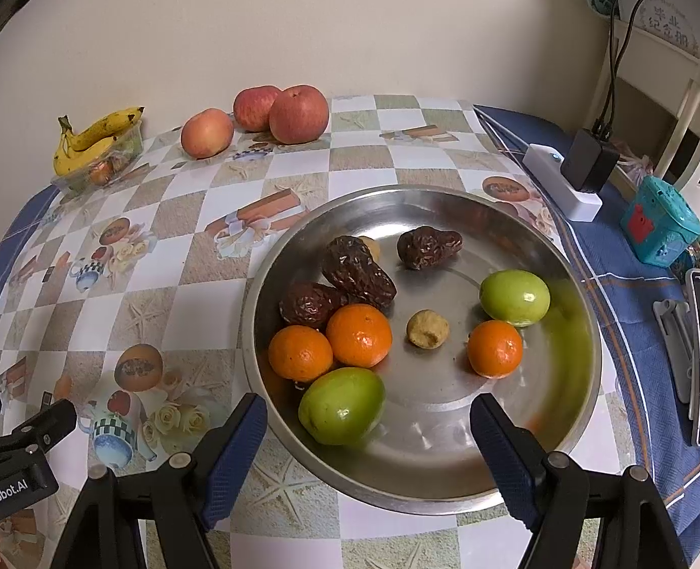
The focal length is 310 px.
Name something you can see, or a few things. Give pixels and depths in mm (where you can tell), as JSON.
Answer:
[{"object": "steel plate", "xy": [544, 423], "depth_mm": 148}, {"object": "teal toy box", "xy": [659, 228]}, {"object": "black charger", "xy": [577, 180], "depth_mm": 254}, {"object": "small beige fruit", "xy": [428, 328], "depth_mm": 182}]

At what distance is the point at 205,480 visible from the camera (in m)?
0.062

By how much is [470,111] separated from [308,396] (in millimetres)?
462

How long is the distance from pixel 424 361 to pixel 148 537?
22.7 centimetres

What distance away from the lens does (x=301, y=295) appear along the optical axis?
0.618ft

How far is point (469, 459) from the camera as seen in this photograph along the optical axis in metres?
0.148

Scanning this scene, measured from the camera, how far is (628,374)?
16.2 centimetres

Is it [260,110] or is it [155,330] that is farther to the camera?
[260,110]

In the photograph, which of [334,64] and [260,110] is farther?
[334,64]

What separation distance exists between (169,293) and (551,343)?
304mm

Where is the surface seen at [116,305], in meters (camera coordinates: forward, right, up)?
(0.230, -0.220, -0.013)

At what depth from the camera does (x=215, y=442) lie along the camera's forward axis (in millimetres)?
76

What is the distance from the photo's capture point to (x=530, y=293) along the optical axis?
0.585ft

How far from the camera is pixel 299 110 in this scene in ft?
1.047

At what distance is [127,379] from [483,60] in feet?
2.046

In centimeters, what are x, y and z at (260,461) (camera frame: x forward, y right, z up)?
(15.6, -5.4, -10.3)

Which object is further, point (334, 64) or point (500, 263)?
point (334, 64)

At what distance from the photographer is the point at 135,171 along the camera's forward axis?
381mm
